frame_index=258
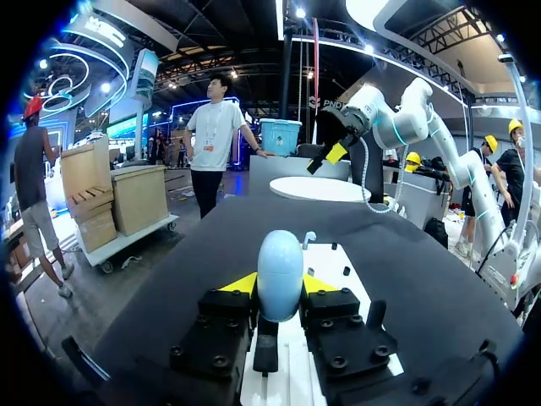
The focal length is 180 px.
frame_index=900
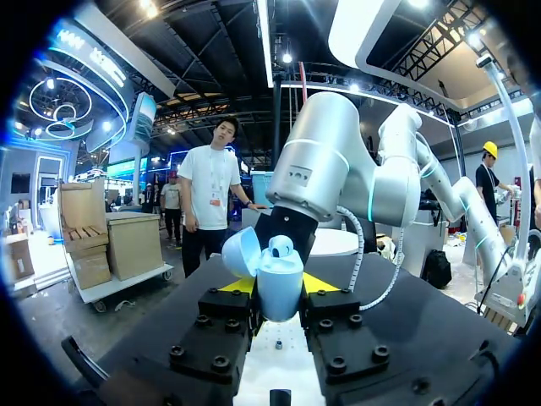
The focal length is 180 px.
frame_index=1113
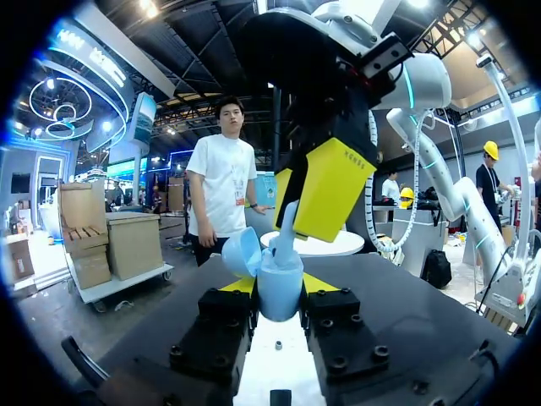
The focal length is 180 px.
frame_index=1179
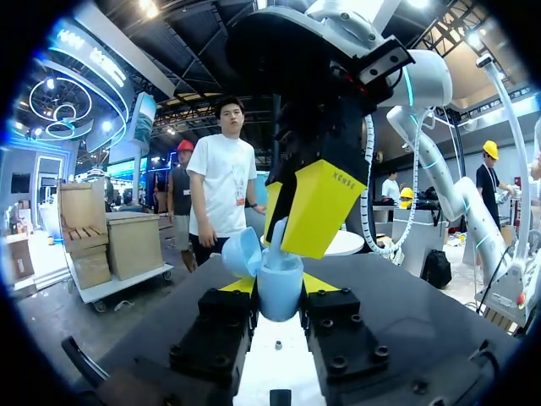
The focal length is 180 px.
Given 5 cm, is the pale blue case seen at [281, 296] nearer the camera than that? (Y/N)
N

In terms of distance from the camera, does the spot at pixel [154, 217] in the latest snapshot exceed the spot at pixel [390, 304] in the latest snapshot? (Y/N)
Y

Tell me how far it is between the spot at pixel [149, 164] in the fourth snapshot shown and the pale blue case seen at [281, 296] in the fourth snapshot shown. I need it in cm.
765.2 cm

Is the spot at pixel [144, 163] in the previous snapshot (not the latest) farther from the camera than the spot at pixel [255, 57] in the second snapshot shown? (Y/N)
Y

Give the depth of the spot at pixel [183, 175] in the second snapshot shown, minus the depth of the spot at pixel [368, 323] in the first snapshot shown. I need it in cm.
99.3 cm

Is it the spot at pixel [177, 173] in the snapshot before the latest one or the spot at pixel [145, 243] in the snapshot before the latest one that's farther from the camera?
the spot at pixel [177, 173] in the snapshot before the latest one

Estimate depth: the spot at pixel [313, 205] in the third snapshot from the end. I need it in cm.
19.4 cm

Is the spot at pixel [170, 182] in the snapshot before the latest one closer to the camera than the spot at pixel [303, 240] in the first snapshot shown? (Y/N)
N

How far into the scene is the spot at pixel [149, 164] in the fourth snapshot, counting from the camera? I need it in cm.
554.8 cm

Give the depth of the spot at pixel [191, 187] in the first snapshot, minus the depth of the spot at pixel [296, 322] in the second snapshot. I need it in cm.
348.0 cm

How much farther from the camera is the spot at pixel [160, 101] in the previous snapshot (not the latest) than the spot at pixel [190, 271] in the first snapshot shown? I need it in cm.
257.3 cm

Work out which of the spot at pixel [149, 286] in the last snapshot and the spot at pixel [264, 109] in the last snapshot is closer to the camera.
the spot at pixel [149, 286] in the last snapshot

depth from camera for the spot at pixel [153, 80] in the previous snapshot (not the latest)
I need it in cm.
214.4 cm

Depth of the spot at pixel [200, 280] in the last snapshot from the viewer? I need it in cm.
43.7 cm

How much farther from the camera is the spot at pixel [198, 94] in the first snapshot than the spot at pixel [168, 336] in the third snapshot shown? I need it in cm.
492.4 cm

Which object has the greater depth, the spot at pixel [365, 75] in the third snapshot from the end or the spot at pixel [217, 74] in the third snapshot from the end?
the spot at pixel [217, 74] in the third snapshot from the end

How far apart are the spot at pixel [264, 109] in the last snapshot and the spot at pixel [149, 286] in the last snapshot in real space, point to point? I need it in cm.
543.6 cm

